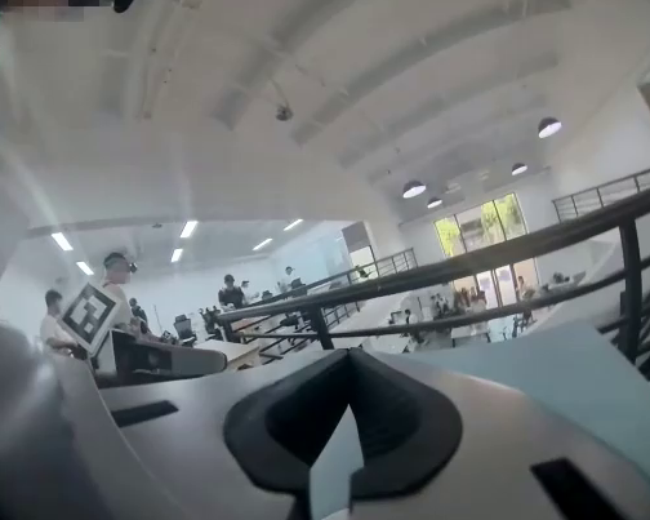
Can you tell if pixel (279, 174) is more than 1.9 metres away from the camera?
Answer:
yep
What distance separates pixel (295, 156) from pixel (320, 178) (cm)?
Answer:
76.1 centimetres
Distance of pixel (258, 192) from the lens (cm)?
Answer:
297.0 centimetres
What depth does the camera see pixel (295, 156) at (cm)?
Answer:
373.6 centimetres
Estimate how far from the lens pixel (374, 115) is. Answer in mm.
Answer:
3332 millimetres
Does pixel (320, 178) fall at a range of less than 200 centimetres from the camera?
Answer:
nope
